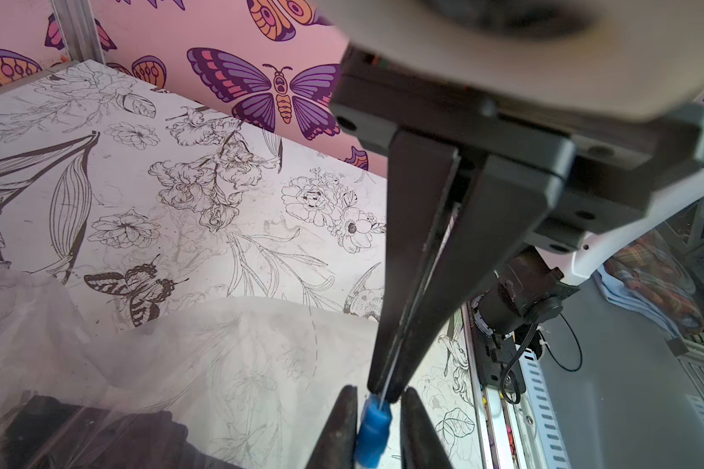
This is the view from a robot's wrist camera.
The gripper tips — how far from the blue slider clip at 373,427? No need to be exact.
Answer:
0.01 metres away.
